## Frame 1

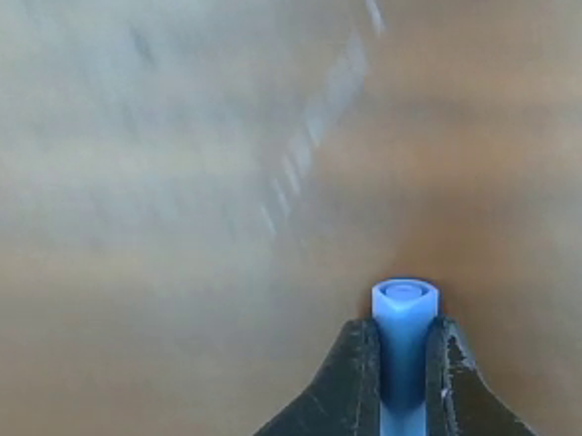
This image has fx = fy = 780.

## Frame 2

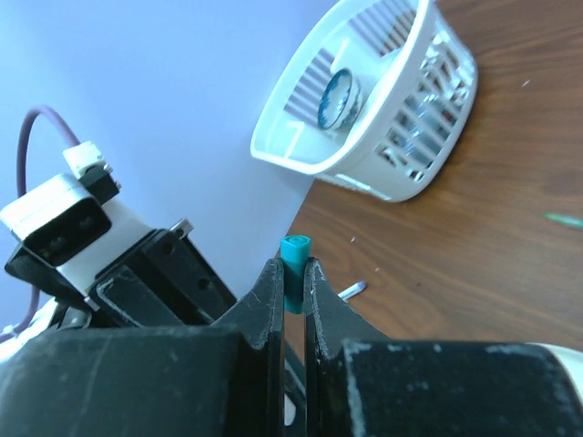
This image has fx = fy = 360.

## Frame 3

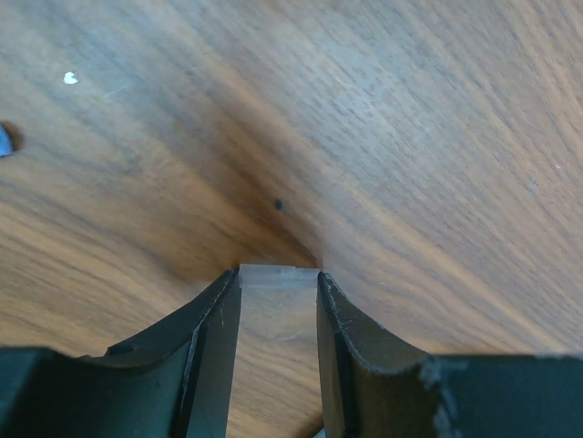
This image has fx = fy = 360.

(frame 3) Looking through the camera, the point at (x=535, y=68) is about 0.13 metres away.
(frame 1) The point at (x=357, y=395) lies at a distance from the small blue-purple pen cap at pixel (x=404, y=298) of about 0.04 metres.
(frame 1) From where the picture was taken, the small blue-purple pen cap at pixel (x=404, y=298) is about 0.14 metres away.
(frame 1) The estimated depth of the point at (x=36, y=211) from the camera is 0.16 metres.
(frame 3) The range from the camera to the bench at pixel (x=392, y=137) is 0.13 metres.
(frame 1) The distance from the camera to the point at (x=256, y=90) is 0.14 metres.
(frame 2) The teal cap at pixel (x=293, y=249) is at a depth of 0.14 metres.
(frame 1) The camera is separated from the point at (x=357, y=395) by 0.10 metres.
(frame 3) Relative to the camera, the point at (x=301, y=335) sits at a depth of 0.17 metres.
